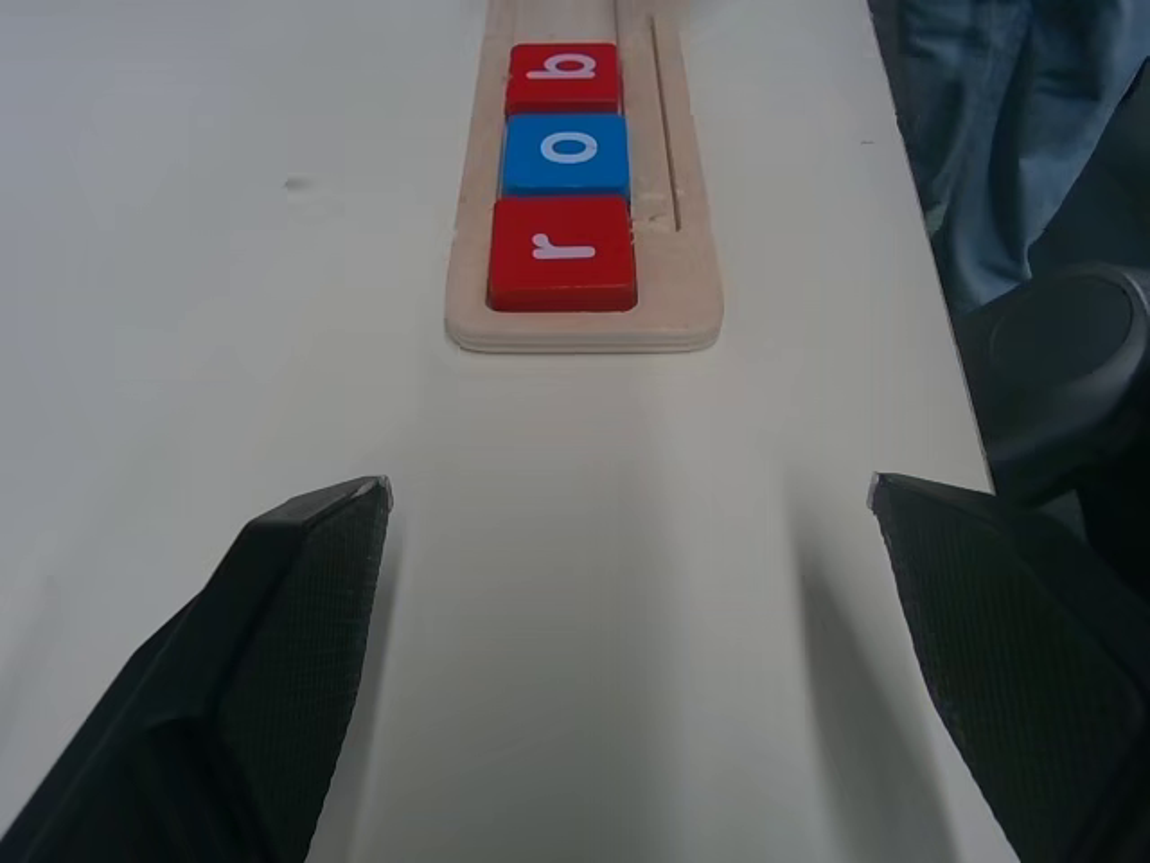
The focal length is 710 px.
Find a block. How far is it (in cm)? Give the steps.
Location: (561, 250)
Edges: (491, 254), (633, 254)
Span in pixels = 633 - 491 = 142 px
True span ≈ 3.1 cm
Distance = focal length × true span / span in pixels = 710 × 3.1 / 142 = 15.5 cm
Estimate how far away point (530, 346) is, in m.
0.15
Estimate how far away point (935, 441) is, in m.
0.14
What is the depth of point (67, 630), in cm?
11.9
